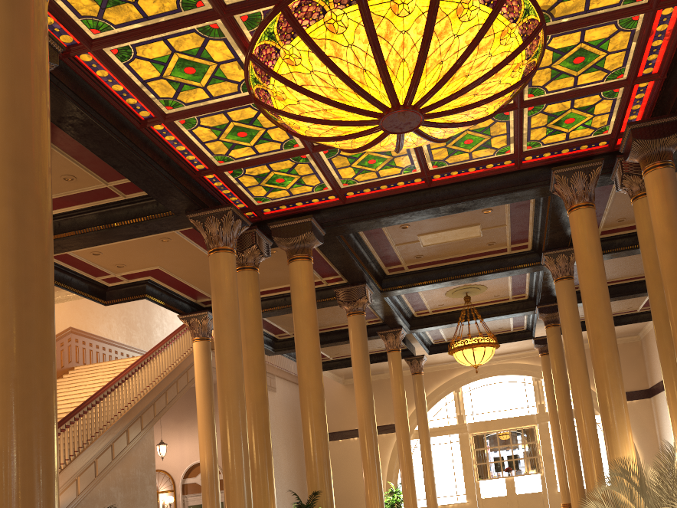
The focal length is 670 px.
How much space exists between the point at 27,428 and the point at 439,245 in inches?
368

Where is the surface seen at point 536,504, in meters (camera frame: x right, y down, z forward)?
(7.15, 8.81, 22.17)

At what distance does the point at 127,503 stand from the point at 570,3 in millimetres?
11924

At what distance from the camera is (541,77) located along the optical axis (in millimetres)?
7515

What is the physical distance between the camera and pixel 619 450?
7.71 m

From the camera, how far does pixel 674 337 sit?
24.1ft

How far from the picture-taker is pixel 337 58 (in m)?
6.29

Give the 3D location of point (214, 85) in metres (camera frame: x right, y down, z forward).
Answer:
(-1.25, -1.64, 7.19)

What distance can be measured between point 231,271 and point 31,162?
4952mm

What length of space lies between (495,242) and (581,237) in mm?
3623

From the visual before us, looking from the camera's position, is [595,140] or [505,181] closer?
[595,140]

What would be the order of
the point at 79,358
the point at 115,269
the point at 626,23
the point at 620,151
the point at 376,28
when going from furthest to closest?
the point at 79,358
the point at 115,269
the point at 620,151
the point at 626,23
the point at 376,28

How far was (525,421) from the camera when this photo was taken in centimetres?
2315

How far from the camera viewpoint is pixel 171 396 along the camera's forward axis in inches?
631

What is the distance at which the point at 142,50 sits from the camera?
21.8 feet

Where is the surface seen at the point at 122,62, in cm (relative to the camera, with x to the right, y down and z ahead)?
(-200, -172, 676)

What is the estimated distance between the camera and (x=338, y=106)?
6.74 metres

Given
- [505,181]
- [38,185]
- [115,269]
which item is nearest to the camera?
[38,185]

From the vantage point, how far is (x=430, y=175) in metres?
9.36

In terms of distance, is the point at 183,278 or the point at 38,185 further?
the point at 183,278

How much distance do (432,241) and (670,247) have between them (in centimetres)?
490

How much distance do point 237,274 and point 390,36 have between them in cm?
473

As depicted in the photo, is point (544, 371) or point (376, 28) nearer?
point (376, 28)
